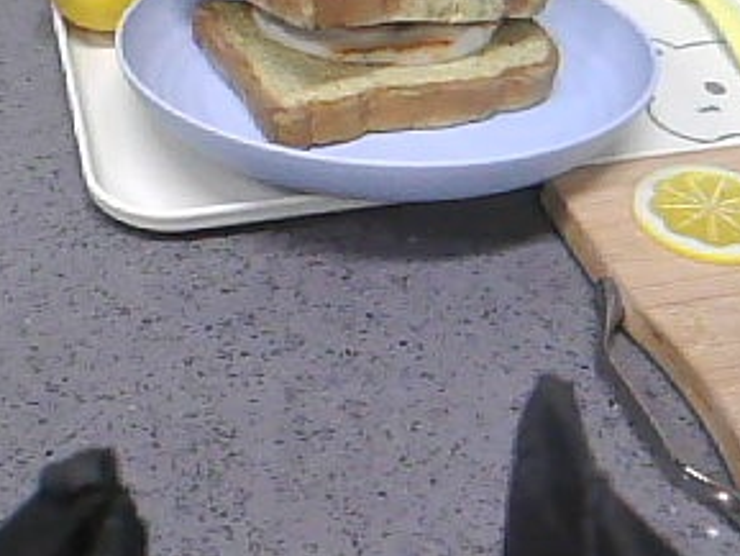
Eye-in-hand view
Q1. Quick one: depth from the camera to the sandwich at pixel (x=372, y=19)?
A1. Around 478 millimeters.

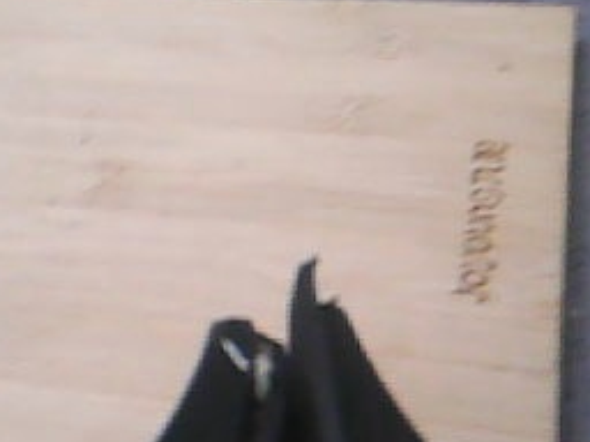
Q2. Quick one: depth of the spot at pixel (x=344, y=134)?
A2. Around 373 millimeters.

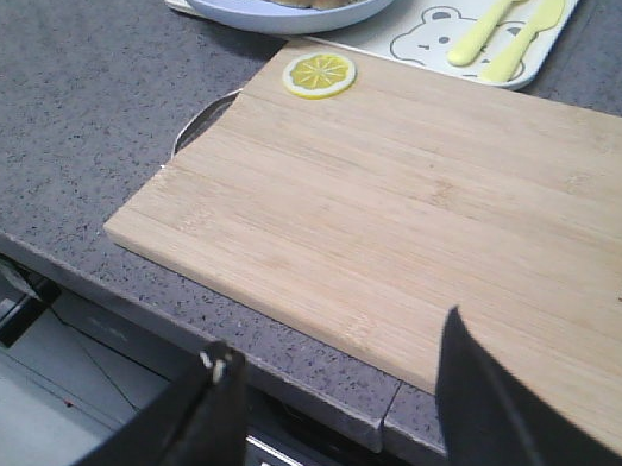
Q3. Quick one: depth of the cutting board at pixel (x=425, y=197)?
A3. Around 373 millimeters.

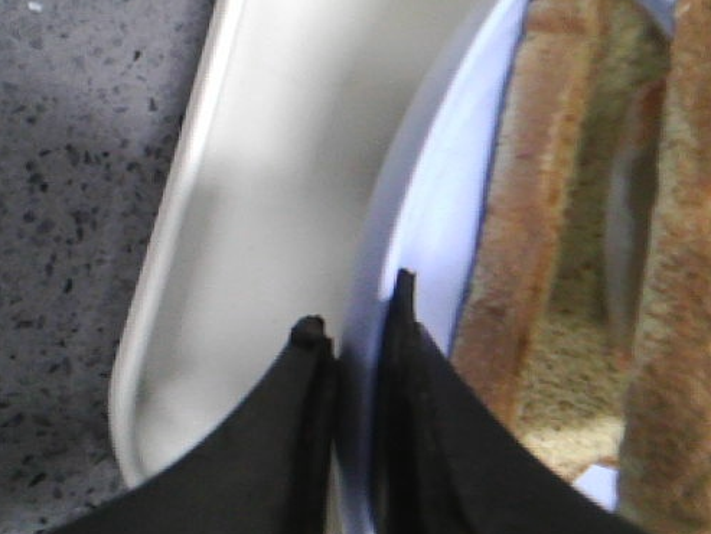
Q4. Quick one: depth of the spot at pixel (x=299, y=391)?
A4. Around 91 millimeters.

